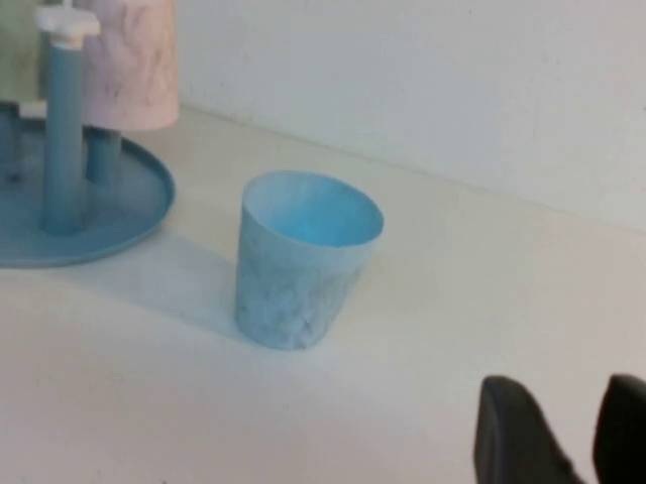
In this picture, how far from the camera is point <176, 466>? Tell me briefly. 28 cm from the camera.
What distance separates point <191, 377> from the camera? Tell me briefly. About 33 cm.
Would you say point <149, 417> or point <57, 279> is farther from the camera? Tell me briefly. Point <57, 279>, I'd say.
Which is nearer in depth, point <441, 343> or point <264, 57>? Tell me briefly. Point <441, 343>, by the look of it.
